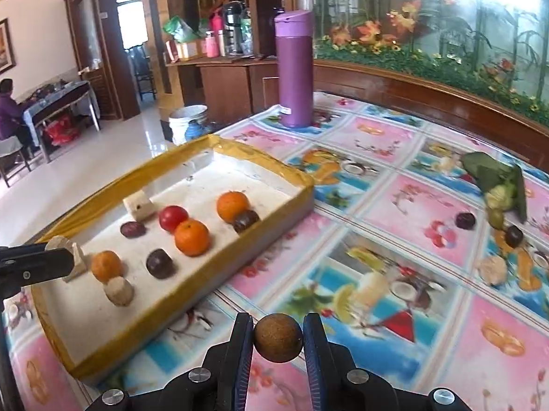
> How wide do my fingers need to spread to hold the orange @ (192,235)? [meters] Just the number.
0.035
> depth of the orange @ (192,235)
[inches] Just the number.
10.3
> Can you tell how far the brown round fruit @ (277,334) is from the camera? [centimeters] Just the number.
11.1
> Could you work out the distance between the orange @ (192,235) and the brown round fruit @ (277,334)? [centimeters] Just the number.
17.6
